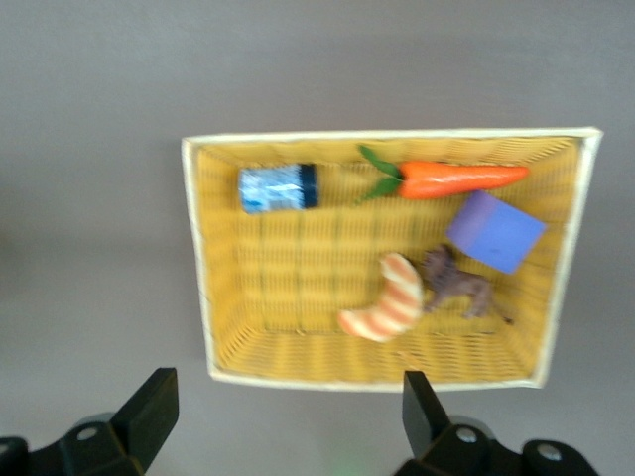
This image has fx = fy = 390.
Does the yellow basket measure less than 20 centimetres from side to side?
no
If I drew a straight line from the orange carrot toy at 418,178 to the striped croissant toy at 378,322, how long would it be? No need to be exact. Write numbers in words.
seventeen centimetres
In this picture, how far from the camera is the yellow basket? No need to be exact. Write numbers in words.
forty-seven centimetres
